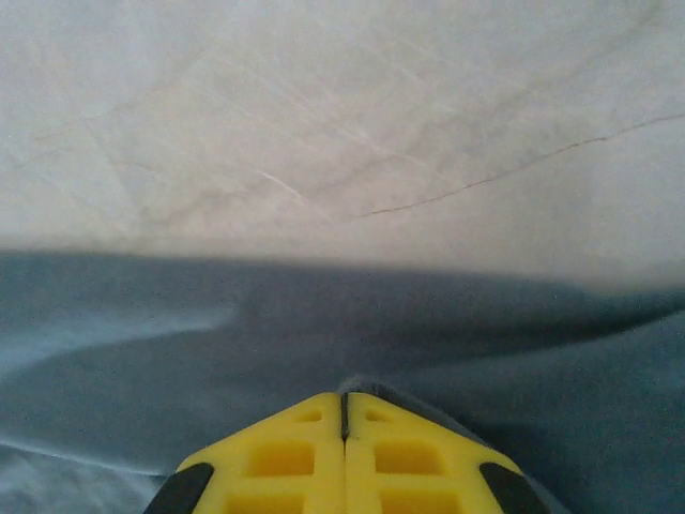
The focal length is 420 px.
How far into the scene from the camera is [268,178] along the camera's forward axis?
12.7 centimetres

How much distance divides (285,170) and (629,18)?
0.289 ft

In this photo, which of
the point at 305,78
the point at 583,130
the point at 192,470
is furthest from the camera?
the point at 305,78

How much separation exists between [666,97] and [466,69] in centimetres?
4.2

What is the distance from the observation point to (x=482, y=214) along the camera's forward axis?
106 millimetres

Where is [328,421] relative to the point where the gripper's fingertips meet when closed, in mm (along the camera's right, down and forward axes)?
(-3, -5, -16)

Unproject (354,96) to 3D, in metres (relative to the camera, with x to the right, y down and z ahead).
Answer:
(0.005, -0.043, 0.112)

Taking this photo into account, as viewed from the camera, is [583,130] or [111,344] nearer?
[583,130]

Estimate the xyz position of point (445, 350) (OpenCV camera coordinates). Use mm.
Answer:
(30, 26, 116)

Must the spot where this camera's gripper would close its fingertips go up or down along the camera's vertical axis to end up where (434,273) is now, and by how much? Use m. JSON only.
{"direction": "up", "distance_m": 0.031}

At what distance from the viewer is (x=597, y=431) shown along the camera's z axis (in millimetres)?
101

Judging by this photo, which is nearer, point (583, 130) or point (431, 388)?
point (583, 130)

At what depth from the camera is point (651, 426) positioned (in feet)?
0.32

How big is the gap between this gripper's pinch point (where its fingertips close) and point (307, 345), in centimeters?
4.2

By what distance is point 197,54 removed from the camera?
0.13 m

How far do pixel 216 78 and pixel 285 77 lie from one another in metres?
0.02

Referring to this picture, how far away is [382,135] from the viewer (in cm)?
11.1

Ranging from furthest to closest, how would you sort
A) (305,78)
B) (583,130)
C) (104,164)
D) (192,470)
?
(104,164) → (305,78) → (583,130) → (192,470)

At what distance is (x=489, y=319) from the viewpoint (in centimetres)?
11.0

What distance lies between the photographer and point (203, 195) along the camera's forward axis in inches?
5.39

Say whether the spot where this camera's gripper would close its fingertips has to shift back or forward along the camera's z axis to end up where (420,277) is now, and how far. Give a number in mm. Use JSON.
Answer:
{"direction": "forward", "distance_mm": 22}

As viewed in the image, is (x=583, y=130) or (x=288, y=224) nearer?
(x=583, y=130)

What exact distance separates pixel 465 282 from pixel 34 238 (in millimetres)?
173

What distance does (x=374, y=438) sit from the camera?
0.232 ft

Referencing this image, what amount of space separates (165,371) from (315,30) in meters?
0.12

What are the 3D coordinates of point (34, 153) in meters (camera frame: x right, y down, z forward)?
(-0.119, -0.041, 0.164)

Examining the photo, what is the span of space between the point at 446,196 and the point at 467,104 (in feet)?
0.07
